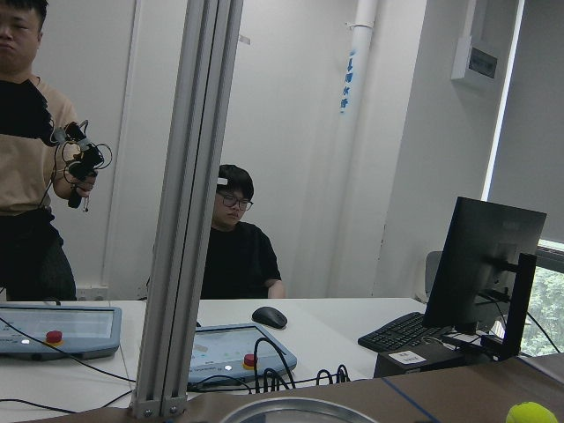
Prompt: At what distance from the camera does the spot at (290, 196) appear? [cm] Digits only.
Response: 277.2

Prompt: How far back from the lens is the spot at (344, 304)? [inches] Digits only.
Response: 58.8

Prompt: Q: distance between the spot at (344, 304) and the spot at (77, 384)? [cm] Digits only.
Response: 95.7

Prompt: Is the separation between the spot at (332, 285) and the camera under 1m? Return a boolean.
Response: false

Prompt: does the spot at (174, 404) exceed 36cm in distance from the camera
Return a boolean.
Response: true

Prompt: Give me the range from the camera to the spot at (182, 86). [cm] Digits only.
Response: 48.5

